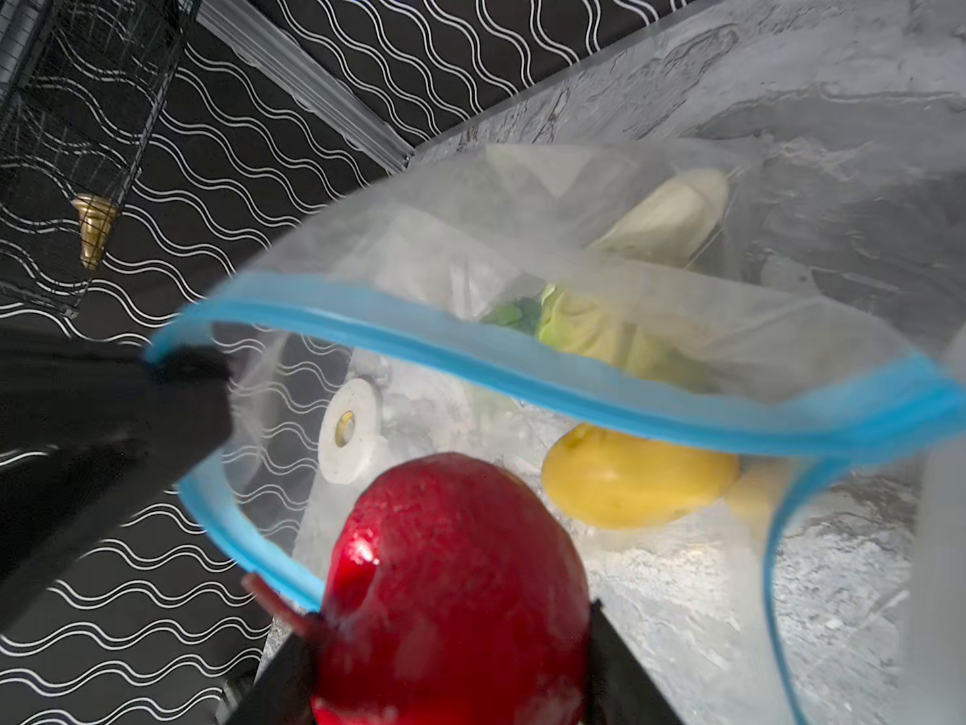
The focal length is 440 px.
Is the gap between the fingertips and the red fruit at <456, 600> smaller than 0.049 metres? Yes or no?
Yes
